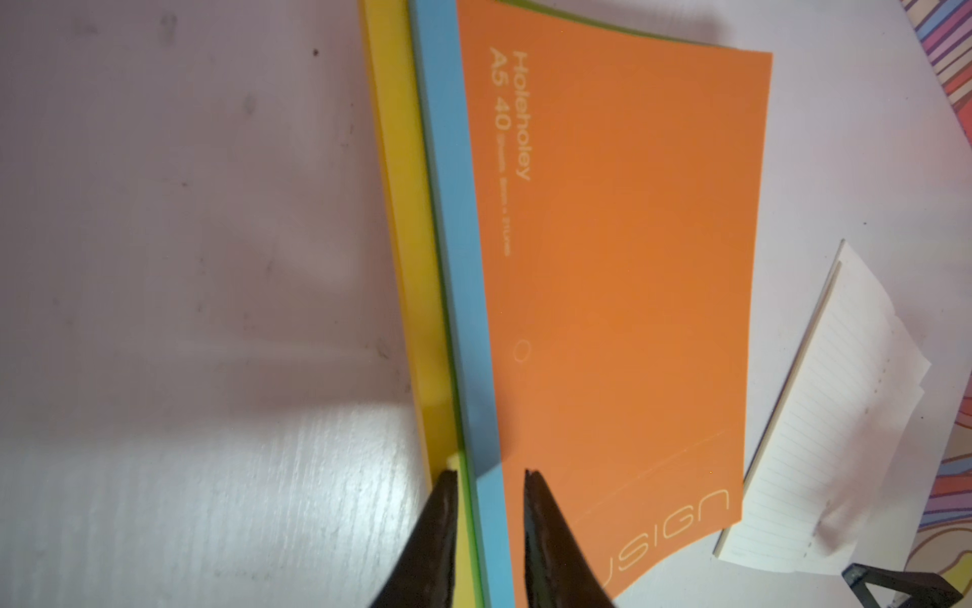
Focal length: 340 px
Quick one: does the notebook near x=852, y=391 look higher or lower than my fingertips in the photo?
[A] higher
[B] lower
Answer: [A]
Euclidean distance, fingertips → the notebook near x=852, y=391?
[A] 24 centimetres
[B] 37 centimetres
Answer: [B]
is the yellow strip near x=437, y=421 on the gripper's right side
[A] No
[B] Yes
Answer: [A]
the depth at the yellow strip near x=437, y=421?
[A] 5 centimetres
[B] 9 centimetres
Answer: [B]
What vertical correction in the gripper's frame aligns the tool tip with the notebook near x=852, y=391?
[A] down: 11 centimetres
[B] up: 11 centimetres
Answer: [A]
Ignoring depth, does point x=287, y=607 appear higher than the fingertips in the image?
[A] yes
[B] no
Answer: [B]
